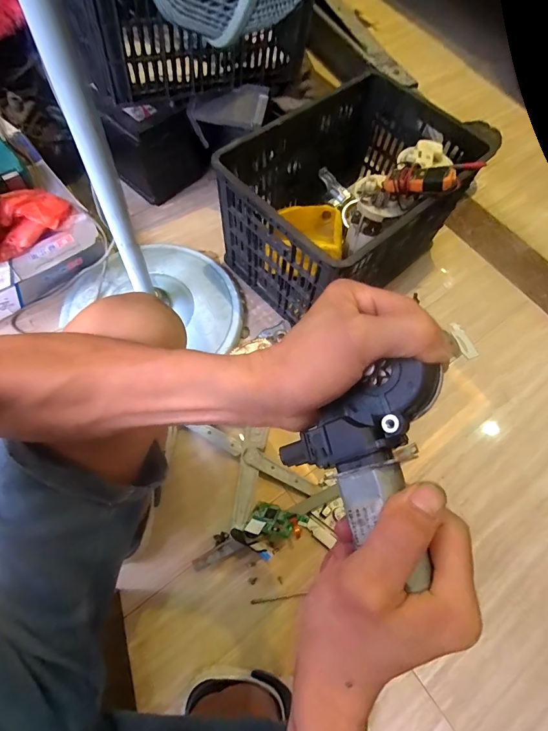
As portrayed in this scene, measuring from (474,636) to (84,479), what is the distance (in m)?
0.29

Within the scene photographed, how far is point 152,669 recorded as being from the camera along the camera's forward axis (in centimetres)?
57.9

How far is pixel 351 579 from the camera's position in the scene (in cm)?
17.5

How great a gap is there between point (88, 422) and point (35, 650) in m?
0.24

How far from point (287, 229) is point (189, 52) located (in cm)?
43.2

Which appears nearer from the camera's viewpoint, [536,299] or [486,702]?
[486,702]

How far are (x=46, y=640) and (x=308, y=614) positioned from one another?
292mm

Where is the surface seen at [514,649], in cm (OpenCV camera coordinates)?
(40.5, 47.8, 61.1)

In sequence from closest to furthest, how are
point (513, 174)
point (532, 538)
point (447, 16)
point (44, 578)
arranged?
point (44, 578) → point (532, 538) → point (513, 174) → point (447, 16)

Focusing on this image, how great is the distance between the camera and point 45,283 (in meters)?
0.80

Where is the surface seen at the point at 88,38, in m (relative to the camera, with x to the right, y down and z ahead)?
(-0.305, -0.539, 0.599)

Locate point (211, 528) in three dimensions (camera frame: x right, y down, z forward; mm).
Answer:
(-111, 290, 647)

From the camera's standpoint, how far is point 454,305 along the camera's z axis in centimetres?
88.6

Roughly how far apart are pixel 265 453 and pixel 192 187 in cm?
75.7

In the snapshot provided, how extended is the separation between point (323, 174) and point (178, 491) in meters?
0.81

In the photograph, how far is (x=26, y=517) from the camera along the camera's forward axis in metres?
0.30

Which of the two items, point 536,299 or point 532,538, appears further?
point 536,299

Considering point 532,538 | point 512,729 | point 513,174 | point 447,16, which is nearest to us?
point 512,729

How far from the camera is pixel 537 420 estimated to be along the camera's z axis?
2.529 ft

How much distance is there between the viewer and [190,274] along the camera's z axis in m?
0.85

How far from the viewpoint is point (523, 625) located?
0.63 m

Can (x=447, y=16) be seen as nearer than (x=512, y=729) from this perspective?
No

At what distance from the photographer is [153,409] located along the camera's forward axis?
0.792 feet
